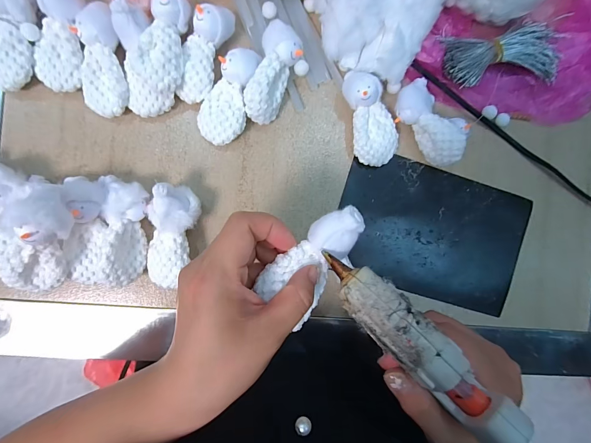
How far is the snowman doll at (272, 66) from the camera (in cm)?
27.9
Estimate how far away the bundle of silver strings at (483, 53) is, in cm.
30.1
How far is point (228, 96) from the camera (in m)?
0.266
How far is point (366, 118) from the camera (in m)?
0.275
